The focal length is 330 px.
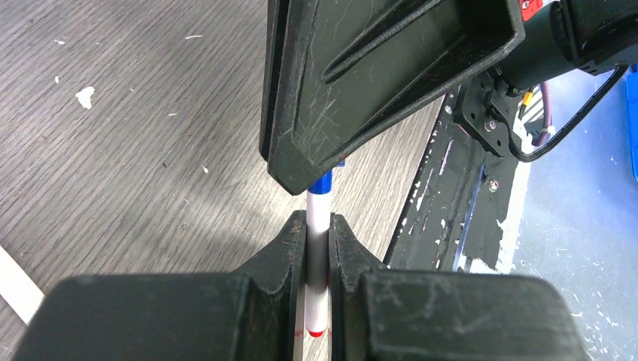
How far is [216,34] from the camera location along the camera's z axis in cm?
18.8

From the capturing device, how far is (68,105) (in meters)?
0.14

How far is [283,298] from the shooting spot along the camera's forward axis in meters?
0.07

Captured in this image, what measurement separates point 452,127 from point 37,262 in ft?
0.95

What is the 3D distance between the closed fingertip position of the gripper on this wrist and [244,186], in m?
0.05

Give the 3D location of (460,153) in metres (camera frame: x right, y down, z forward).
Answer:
(0.123, -0.026, 0.282)

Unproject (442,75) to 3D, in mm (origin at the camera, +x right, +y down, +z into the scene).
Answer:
(37, -32, 96)

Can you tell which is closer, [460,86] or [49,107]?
[49,107]

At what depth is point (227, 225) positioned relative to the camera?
172 millimetres

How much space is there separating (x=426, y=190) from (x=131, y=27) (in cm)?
21.8

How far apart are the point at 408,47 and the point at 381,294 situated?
0.08 meters

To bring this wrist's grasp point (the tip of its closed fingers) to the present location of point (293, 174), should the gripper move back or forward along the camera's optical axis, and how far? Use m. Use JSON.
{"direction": "back", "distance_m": 0.051}

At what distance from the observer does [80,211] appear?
0.463 feet

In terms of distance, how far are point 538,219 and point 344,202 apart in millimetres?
233

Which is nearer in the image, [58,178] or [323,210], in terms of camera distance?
[323,210]

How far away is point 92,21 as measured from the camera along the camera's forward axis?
15.7 cm

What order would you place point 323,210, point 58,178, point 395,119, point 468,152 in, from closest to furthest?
point 395,119 → point 323,210 → point 58,178 → point 468,152

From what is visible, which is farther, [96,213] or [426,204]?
[426,204]

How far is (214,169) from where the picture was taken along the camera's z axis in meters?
0.17

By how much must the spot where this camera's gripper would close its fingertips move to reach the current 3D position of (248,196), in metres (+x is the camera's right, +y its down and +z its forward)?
(-0.036, -0.010, 0.031)

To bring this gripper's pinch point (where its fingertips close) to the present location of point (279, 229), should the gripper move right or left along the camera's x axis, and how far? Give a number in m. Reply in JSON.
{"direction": "left", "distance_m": 0.020}

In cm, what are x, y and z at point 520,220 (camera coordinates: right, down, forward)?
(19.2, 3.6, 30.7)

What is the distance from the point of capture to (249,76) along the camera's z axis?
19.4 cm

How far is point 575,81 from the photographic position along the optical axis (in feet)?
1.43

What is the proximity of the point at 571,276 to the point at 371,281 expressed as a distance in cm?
40.3

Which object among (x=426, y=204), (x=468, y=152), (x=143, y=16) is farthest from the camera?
(x=468, y=152)

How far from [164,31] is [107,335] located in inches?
7.19
